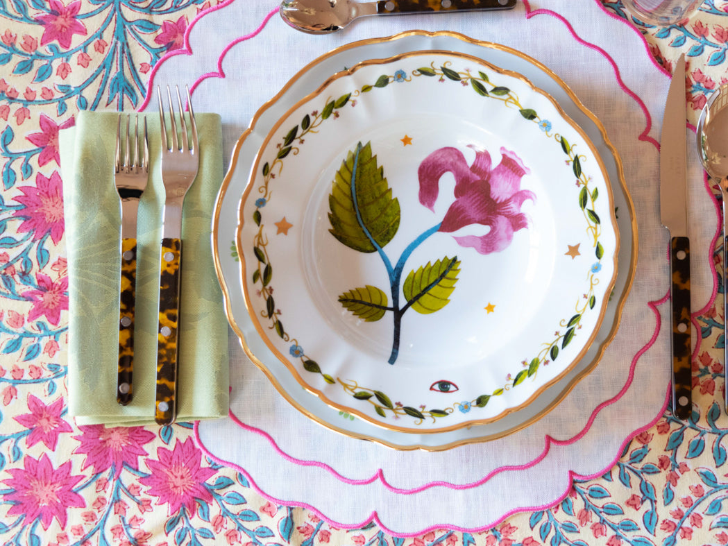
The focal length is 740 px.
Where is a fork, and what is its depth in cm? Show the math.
Location: (172, 243)
Edge pixels: (165, 423), (178, 86)
Span in pixels = sqrt((178 - 165)^2 + (423 - 86)^2) = 337 px
Physical span ≈ 21.3 cm
Distance = focal length * physical span / span in pixels = 740 * 21.3 / 337 = 46.8 cm
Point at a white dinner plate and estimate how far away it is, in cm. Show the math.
Location: (233, 264)
Edge pixels: (250, 358), (586, 111)
Span in pixels = sqrt((586 - 250)^2 + (358 - 111)^2) = 417 px
Physical span ≈ 26.2 cm
Distance = focal length * physical span / span in pixels = 740 * 26.2 / 417 = 46.5 cm
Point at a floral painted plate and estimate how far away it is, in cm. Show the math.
Location: (426, 241)
Edge pixels: (250, 184), (606, 301)
Span in pixels = sqrt((606 - 250)^2 + (301 - 184)^2) = 375 px
Physical span ≈ 24.1 cm
Distance = focal length * physical span / span in pixels = 740 * 24.1 / 375 = 47.6 cm
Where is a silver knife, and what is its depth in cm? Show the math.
Location: (677, 234)
Edge pixels: (679, 56), (682, 418)
Span in pixels = sqrt((682 - 679)^2 + (418 - 56)^2) = 362 px
Physical span ≈ 23.5 cm
Distance = focal length * physical span / span in pixels = 740 * 23.5 / 362 = 48.0 cm
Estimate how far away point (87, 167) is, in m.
0.480
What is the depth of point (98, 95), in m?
0.507
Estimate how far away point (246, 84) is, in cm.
49.8
